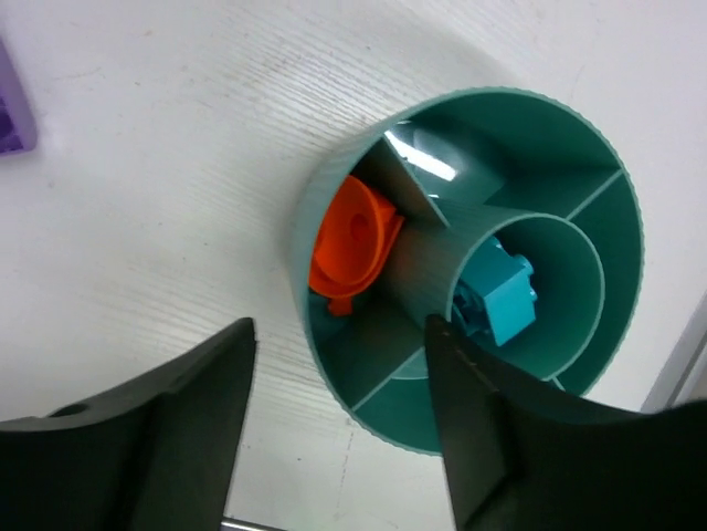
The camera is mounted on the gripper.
What's the distance between the gripper's fingertips and the teal brick at pixel 503,303, in centimetres?
=> 6.0
Advance the TCP 3.4 centimeters along its approach direction: would it remain short of the teal bowl at pixel 530,112?
=> Yes
For alignment with the teal bowl at pixel 530,112, what lateral step should the arm take, in centimetres? Positive means right.
=> +7.7
Relative to the gripper, how far over to the left or right is the purple brick at pixel 9,116, in centimetres? Count right as positive.
=> -14.0
From this vantage point, how far off is the purple brick at pixel 9,116, in centimetres?
=> 18.2
